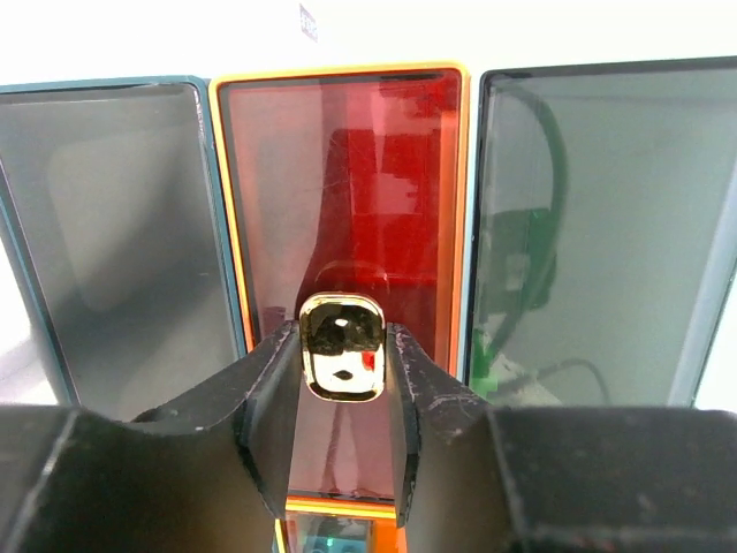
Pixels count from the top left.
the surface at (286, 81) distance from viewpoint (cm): 12.4
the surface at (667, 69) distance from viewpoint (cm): 11.1
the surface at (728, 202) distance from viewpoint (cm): 12.4
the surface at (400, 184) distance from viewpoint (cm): 13.2
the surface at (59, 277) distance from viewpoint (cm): 16.1
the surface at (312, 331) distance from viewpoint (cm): 14.2
